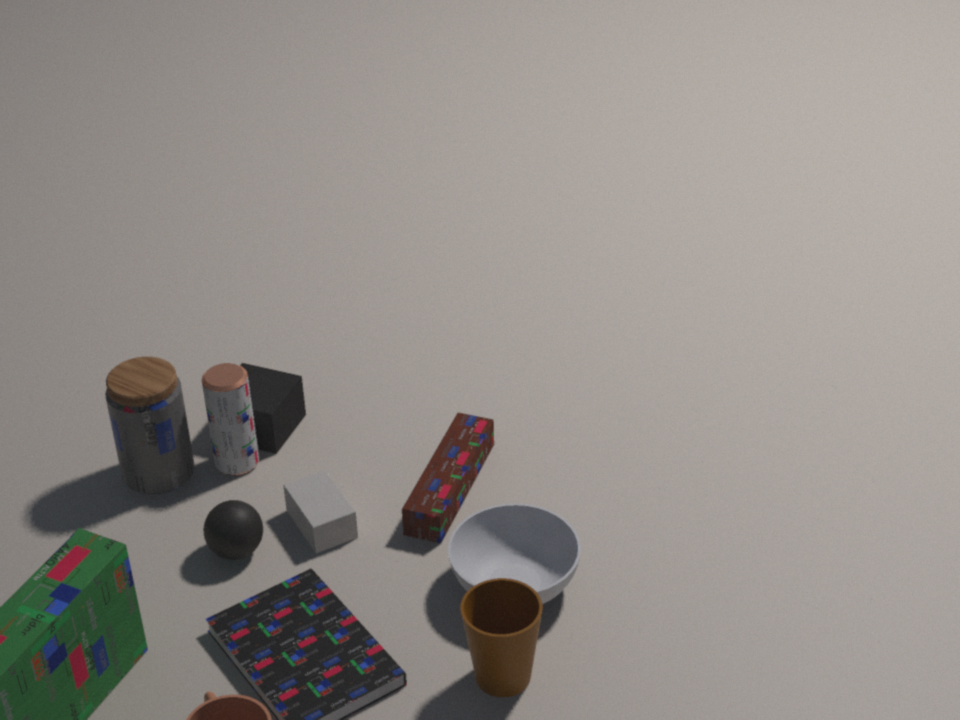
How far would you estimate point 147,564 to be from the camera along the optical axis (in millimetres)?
1838

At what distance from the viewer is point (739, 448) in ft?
6.476

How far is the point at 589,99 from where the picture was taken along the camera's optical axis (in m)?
2.703

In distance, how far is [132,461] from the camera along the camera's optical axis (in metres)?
1.901

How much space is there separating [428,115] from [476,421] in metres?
0.856

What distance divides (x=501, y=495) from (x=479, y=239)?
56.0 centimetres

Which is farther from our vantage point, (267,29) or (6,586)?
(267,29)

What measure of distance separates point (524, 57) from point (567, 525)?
125.7 cm

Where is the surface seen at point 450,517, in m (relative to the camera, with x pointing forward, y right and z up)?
(1.868, -0.034, -0.180)

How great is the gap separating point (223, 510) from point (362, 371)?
14.50 inches

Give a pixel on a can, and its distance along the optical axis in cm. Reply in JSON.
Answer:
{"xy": [230, 418], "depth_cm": 190.1}

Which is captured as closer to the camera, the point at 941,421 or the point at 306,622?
the point at 306,622

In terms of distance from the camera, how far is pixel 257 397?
1977 millimetres

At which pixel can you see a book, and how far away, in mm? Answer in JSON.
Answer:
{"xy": [305, 651], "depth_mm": 1700}

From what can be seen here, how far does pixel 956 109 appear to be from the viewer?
2643mm

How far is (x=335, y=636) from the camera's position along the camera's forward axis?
5.629 feet

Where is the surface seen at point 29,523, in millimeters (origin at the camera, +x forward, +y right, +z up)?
(1898, -522, -189)

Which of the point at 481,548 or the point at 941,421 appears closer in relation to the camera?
the point at 481,548

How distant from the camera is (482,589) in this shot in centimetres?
165.9
